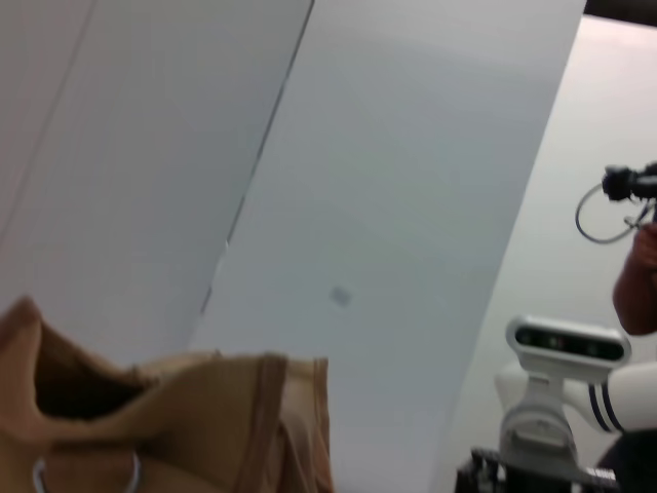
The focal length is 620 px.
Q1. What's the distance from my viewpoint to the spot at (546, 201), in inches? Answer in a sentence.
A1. The spot at (546, 201) sits 60.8 inches from the camera.

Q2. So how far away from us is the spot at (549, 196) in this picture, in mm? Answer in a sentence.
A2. Seen from the camera, the spot at (549, 196) lies at a depth of 1546 millimeters.

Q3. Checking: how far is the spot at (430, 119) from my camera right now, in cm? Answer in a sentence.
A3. From the lens, the spot at (430, 119) is about 92.1 centimeters away.

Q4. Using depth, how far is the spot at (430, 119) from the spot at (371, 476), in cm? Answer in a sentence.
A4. The vector from the spot at (430, 119) to the spot at (371, 476) has a length of 51.2 centimeters.

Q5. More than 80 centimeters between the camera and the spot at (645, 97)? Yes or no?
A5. Yes

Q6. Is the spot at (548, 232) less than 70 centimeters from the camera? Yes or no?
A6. No

